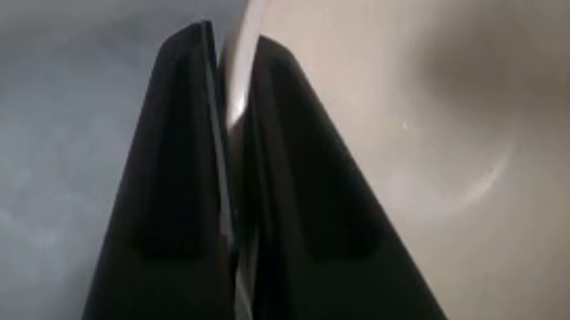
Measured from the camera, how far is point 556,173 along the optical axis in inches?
7.35

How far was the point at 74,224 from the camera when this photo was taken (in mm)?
701

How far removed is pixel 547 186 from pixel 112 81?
1.959 feet

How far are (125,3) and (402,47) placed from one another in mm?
488

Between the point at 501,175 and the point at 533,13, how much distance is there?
41 mm

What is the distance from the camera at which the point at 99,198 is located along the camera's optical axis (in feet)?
2.327

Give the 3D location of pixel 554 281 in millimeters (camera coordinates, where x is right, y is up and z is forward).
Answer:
(63, -28, 180)

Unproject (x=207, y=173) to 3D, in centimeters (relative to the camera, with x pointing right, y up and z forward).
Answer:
(-1.0, -0.2, 8.7)

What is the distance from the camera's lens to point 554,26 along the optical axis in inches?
7.06

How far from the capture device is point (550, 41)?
18.1cm

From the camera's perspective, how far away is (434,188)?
0.182 meters

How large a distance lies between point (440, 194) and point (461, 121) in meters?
0.019

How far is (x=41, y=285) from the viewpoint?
68.9 centimetres

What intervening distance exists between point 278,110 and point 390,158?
0.084 m

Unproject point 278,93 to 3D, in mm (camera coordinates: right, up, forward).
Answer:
(-1, 10, 99)

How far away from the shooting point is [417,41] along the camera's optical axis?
17.3cm

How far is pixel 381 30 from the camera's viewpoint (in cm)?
16.7
